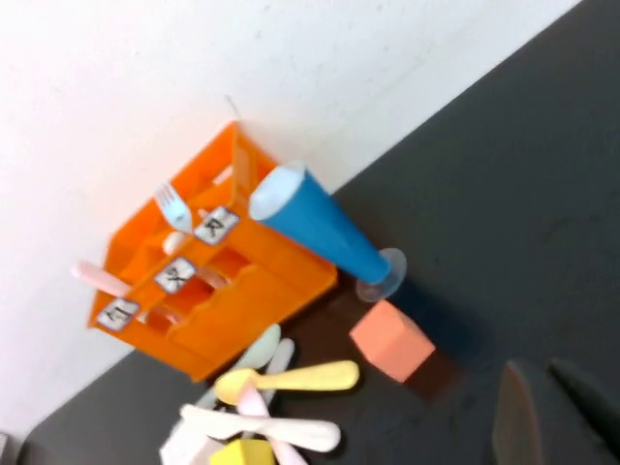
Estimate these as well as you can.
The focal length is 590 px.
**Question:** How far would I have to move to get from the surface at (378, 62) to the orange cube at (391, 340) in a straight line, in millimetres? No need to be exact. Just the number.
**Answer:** 293

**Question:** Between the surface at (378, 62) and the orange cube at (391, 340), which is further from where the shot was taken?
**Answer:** surface at (378, 62)

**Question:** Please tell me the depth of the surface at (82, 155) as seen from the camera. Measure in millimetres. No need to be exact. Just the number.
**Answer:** 599

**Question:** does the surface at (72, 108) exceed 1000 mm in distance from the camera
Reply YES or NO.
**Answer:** NO

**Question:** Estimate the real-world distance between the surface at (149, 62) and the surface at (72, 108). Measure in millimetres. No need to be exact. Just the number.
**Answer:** 90

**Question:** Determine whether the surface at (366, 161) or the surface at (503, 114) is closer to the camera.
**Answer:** surface at (503, 114)

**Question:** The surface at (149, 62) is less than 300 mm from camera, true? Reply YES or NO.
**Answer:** NO

